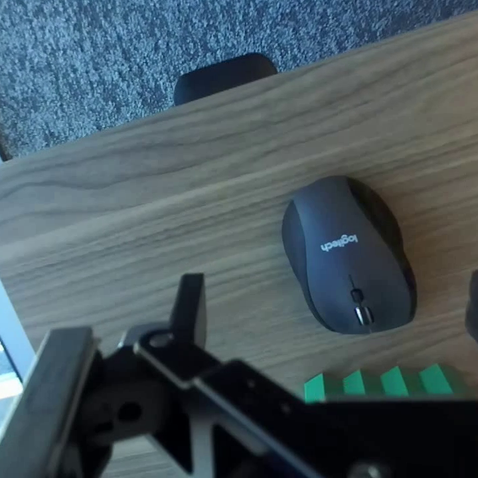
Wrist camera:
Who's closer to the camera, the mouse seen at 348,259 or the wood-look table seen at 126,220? The mouse sits closer.
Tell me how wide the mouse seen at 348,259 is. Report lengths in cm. 7 centimetres or so.
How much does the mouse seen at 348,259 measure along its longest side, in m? around 0.10 metres
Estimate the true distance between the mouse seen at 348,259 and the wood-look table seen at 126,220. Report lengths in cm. They're about 15 centimetres apart.
